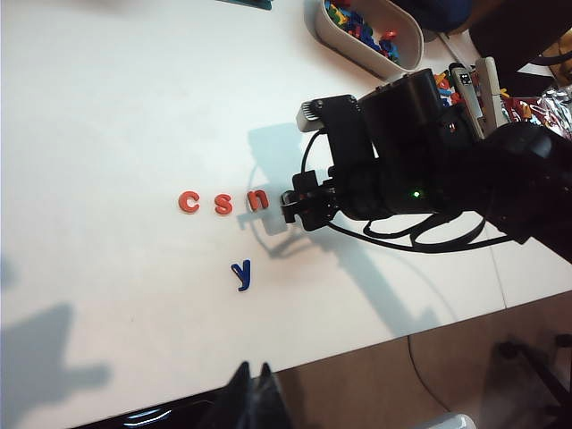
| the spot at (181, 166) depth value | 46.4 cm |
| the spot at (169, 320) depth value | 41.8 cm |
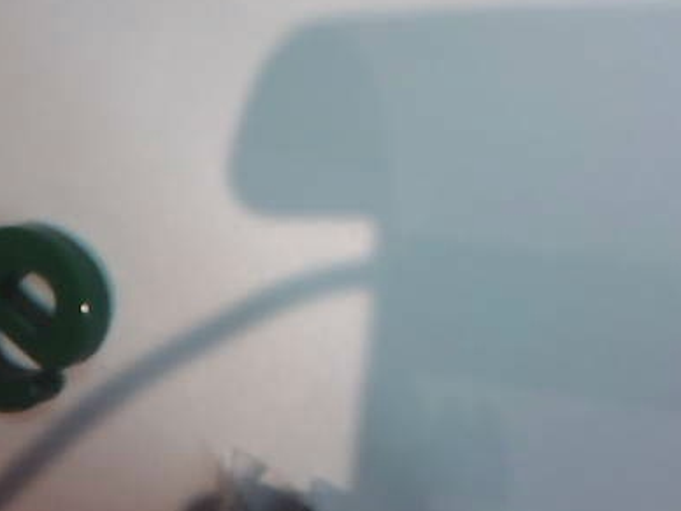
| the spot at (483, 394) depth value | 10.3 cm |
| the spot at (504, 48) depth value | 10.0 cm |
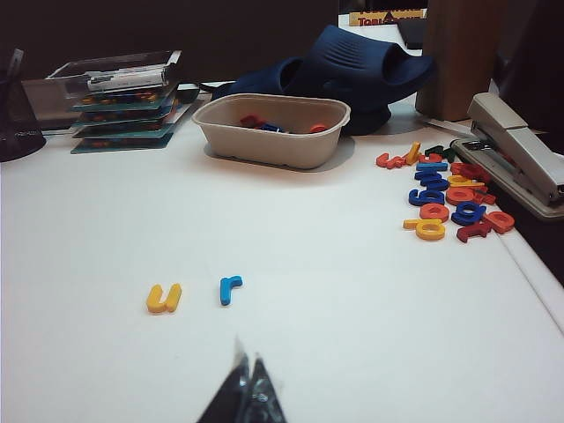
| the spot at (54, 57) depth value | 67.6 cm |
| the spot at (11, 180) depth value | 49.0 cm |
